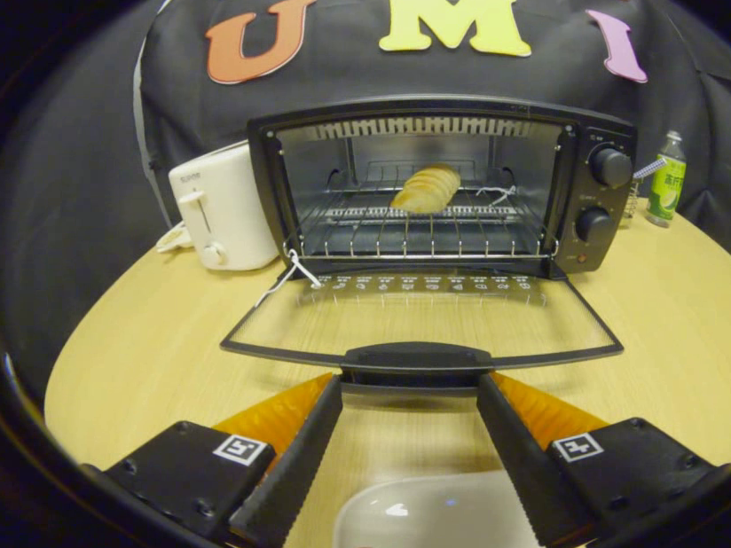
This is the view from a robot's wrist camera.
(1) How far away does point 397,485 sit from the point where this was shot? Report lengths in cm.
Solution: 11.5 centimeters from the camera.
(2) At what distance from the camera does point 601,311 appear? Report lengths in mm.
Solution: I'd say 200 millimeters.
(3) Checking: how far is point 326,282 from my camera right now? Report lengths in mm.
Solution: Around 292 millimeters.
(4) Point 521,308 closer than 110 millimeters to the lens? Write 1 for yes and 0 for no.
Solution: 0
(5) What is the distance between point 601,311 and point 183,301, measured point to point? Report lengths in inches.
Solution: They're about 17.6 inches apart.
